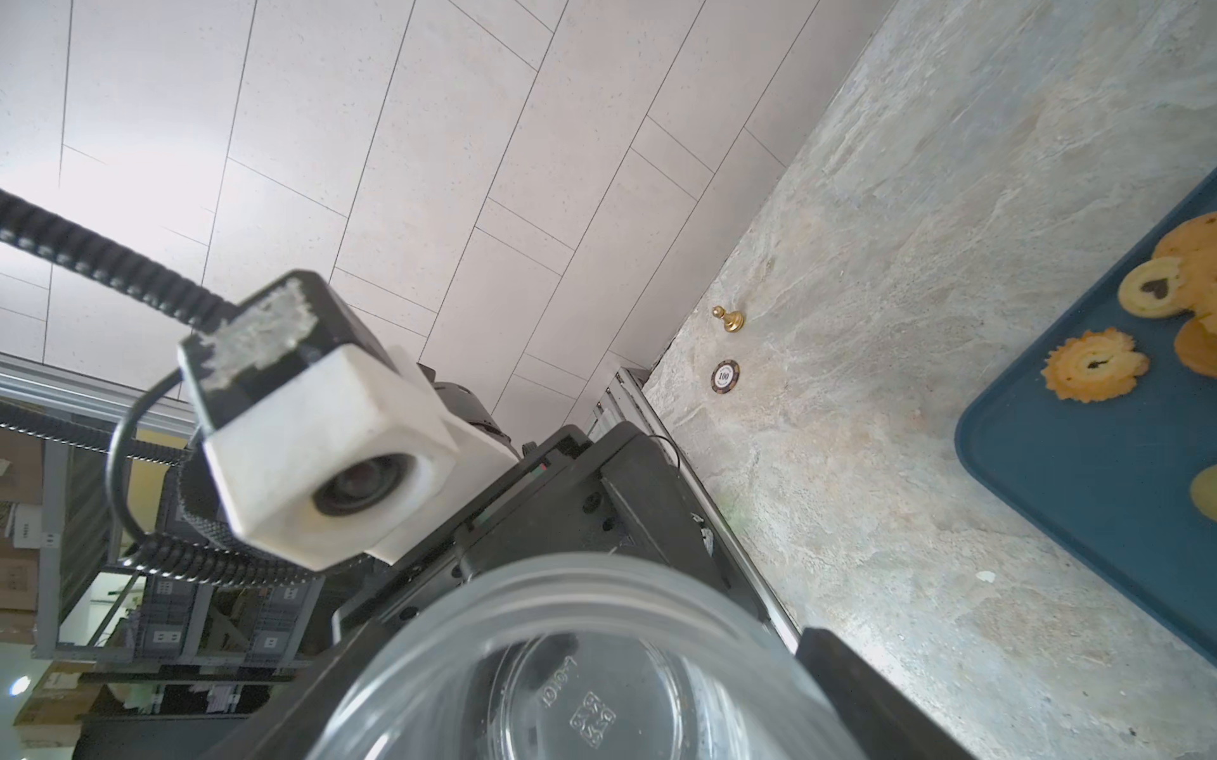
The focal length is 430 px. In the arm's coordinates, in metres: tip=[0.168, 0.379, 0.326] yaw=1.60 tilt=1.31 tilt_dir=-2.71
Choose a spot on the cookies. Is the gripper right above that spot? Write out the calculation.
Cookies: pixel (1094, 365)
Going straight down, the gripper lands at: (1052, 708)
Error right in the picture ≈ 0.100 m
Error up in the picture ≈ 0.155 m
Picture right, in the arm's axes = (cos(yaw), sin(yaw)) = (cos(1.60), sin(1.60)) = (-0.029, 1.000)
Picture up, in the arm's axes = (-sin(yaw), cos(yaw)) = (-1.000, -0.029)
Move = error right × picture right + error up × picture up = 0.100 × (-0.029, 1.000) + 0.155 × (-1.000, -0.029) = (-0.158, 0.096) m
Target = tip + move = (0.168, 0.379) + (-0.158, 0.096) = (0.010, 0.475) m
Length of the move = √((-0.158)² + 0.096²) = 0.185 m
Lined up (within 0.02 m)? 0.185 ≥ 0.02, so no
